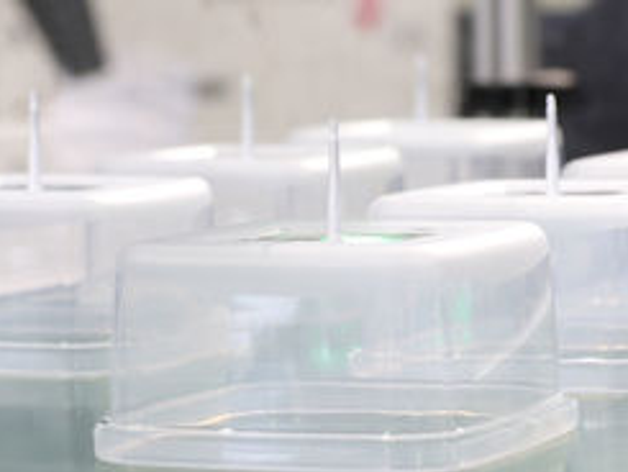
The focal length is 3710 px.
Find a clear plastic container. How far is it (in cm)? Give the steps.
Position in the image: (337, 350)
Opposite edges: (116, 360), (552, 339)
Apparent span = √((552 − 116)² + (360 − 339)²) = 437 px
True span ≈ 13.4 cm
Depth = focal length × true span ÷ apparent span = 3710 × 13.4 ÷ 437 = 113.8 cm
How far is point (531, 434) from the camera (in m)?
1.154
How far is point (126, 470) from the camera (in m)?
1.121
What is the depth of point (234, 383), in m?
1.171
